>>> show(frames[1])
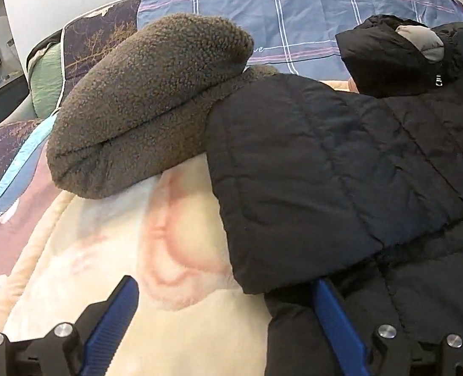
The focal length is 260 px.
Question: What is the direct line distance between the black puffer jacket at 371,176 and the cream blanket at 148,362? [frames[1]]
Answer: About 17.3 cm.

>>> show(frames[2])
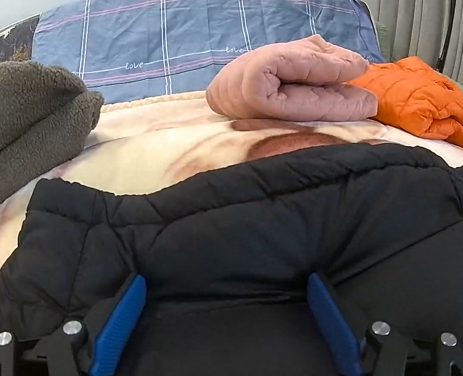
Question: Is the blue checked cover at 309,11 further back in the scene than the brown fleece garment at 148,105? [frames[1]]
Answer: Yep.

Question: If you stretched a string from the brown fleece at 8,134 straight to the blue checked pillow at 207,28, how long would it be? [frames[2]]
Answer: About 84.3 cm.

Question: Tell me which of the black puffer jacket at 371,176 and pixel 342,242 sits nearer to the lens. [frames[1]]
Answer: Pixel 342,242.

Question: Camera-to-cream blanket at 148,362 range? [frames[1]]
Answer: About 12.5 cm.

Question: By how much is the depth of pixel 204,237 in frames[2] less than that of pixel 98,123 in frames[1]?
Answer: 11.2 cm.

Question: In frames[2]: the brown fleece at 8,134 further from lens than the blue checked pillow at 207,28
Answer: Nope.

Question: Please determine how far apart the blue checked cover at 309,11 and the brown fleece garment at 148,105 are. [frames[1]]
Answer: About 86.7 cm.

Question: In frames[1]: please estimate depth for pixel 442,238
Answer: About 11.5 cm.

